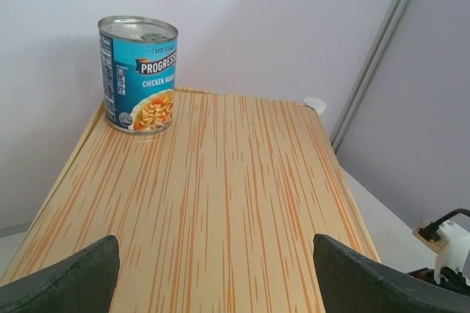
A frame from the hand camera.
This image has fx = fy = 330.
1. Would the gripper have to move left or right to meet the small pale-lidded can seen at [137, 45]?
left
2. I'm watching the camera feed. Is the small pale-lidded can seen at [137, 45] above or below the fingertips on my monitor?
above
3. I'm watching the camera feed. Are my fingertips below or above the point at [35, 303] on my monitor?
above
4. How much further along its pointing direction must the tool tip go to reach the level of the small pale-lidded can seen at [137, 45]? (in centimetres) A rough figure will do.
25 centimetres
